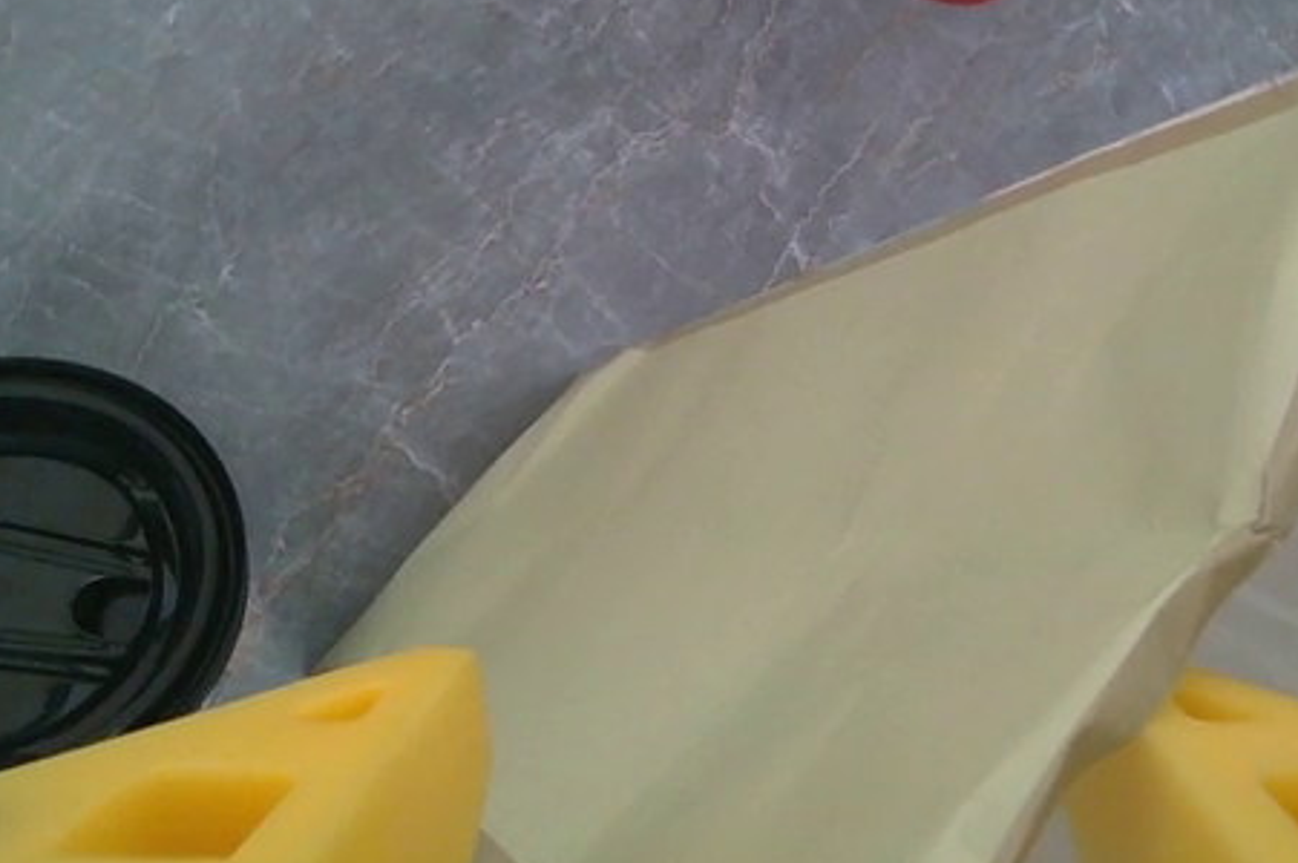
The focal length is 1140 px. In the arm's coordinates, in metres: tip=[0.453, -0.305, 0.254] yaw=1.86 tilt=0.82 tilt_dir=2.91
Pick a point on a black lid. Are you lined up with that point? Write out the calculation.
Black lid: pixel (44, 519)
Where the gripper would land, going straight down: (370, 601)
Error right in the picture ≈ -0.072 m
Error up in the picture ≈ 0.018 m
Picture right, in the arm's axes = (cos(yaw), sin(yaw)) = (cos(1.86), sin(1.86)) = (-0.285, 0.958)
Picture up, in the arm's axes = (-sin(yaw), cos(yaw)) = (-0.958, -0.285)
Move = error right · picture right + error up · picture up = -0.072 · (-0.285, 0.958) + 0.018 · (-0.958, -0.285) = (0.003, -0.074) m
New position = tip + move = (0.453, -0.305) + (0.003, -0.074) = (0.456, -0.379) m
Distance to move = √(0.003² + (-0.074)²) = 0.074 m
Lined up (within 0.02 m)? 0.074 ≥ 0.02, so no
